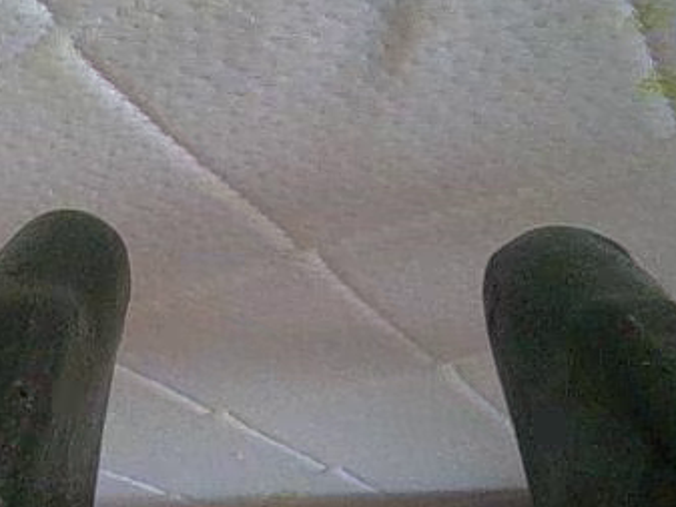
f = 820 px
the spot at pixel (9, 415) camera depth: 6.3cm.
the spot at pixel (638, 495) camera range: 7.1cm.
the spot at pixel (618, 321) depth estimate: 8.0cm.
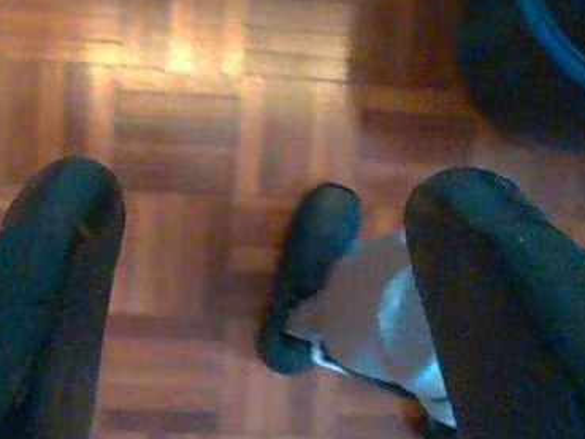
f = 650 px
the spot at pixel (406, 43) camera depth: 64.4cm.
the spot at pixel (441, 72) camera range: 65.9cm.
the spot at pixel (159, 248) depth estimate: 62.7cm.
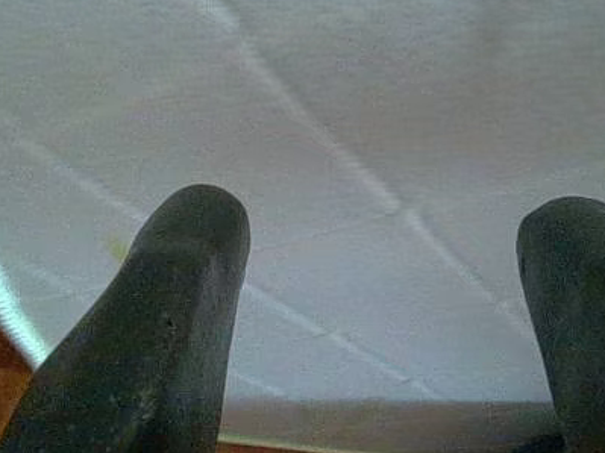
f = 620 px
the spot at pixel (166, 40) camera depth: 18.3cm.
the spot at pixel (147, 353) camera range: 6.4cm.
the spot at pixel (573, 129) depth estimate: 19.8cm.
